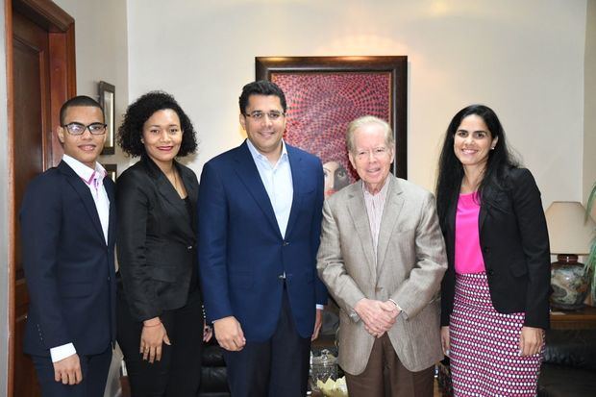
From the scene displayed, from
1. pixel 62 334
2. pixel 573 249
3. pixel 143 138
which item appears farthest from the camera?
pixel 573 249

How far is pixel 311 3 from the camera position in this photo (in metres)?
3.94

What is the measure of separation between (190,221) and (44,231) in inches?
23.7

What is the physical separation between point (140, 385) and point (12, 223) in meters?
0.81

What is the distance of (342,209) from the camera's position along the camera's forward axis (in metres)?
2.14

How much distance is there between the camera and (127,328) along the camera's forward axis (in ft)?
7.11

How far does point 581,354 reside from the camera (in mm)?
2951

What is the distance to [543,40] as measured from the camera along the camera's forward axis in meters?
3.97

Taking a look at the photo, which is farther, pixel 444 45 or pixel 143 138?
pixel 444 45

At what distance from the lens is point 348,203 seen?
2.14 metres

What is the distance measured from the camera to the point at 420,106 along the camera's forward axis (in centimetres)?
400

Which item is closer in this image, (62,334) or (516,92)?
(62,334)

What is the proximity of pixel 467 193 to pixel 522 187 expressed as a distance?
0.22 meters

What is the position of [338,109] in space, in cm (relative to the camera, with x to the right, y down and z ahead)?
(29, -64, 396)

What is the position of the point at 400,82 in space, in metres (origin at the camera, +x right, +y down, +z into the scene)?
(0.73, -0.82, 3.94)

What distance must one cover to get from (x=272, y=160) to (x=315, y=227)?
33cm

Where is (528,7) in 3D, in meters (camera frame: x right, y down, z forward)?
(1.64, -1.36, 3.96)

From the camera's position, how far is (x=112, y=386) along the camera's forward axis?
3.43 m

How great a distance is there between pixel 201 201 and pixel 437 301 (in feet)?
3.36

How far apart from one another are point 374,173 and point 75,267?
1121mm

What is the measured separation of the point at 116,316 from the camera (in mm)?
2168

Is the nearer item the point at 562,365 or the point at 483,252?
the point at 483,252

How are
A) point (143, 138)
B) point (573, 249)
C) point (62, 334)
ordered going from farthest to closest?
point (573, 249) → point (143, 138) → point (62, 334)
